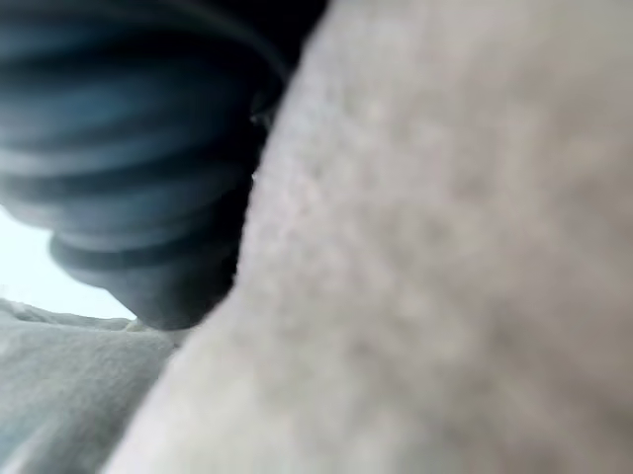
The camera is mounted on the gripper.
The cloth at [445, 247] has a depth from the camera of 0.05 meters.
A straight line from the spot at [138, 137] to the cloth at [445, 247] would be 0.05 meters long.
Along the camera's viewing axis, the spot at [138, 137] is 0.05 meters out.
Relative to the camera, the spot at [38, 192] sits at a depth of 0.05 meters.
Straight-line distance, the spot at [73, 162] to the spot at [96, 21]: 0.02 meters.
